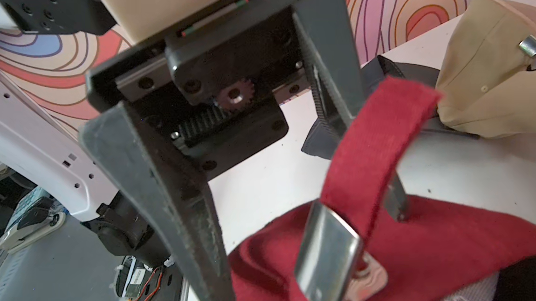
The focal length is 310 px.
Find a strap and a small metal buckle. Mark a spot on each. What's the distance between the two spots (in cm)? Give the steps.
Strap: at (386, 126), depth ≈ 7.8 cm
Small metal buckle: at (340, 246), depth ≈ 8.1 cm
Offset across the image ≈ 3.1 cm
Depth offset = 8.1 − 7.8 = 0.3 cm
Distance = √(offset across the image² + depth offset²) = √(3.1² + 0.3²) = 3.1 cm
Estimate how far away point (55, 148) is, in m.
0.367
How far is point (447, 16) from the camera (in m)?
0.675
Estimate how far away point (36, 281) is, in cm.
61.2
